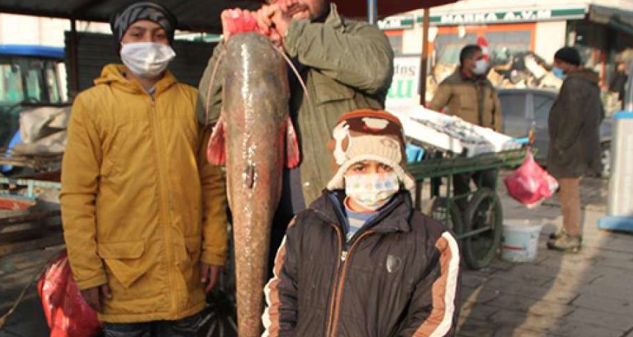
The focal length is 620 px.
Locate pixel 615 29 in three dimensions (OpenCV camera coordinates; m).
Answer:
(10.93, -5.07, 22.78)

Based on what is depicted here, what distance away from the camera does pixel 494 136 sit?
6.21 m

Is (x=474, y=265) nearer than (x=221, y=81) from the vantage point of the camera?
No

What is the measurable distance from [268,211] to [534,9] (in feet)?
64.8

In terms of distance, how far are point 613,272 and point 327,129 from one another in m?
5.05

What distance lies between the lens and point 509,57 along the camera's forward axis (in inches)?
806

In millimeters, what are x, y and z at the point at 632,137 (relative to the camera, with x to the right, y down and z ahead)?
(3976, -387, 7838)

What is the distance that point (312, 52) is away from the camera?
2.20m

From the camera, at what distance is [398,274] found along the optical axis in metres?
2.03

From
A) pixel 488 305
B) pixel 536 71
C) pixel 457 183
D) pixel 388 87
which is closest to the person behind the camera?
pixel 388 87

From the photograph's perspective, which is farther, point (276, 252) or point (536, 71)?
point (536, 71)

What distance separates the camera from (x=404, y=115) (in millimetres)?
5928

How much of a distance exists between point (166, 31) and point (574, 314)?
4090mm

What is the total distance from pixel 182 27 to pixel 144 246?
6023mm

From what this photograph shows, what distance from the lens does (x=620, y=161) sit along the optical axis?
7.98 metres

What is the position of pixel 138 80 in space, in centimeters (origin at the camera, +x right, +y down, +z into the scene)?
(-73, -36, 253)

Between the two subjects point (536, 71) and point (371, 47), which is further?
point (536, 71)

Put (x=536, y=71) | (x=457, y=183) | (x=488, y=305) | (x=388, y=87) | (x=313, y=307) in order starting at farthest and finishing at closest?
(x=536, y=71) → (x=457, y=183) → (x=488, y=305) → (x=388, y=87) → (x=313, y=307)

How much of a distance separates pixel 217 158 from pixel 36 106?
5.37 m

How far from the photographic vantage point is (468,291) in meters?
5.55

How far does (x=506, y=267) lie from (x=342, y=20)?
15.3 ft

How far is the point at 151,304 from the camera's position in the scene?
2.47m

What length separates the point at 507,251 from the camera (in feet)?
21.5
